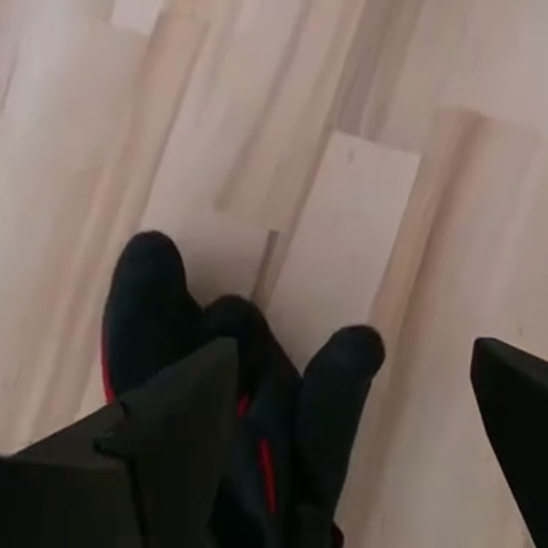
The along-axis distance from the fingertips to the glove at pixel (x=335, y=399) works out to 2 in.
